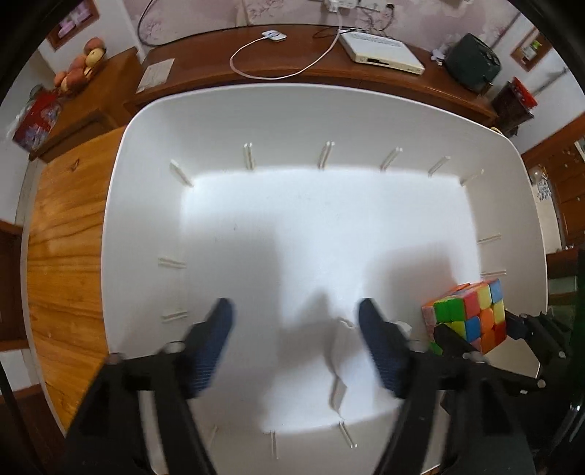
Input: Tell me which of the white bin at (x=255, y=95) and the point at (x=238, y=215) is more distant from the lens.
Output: point at (x=238, y=215)
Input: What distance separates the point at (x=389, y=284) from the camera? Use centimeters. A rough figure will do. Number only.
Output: 17
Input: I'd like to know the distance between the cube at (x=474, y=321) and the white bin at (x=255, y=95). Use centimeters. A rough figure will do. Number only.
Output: 20
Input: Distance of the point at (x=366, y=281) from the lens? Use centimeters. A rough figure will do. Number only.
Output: 17
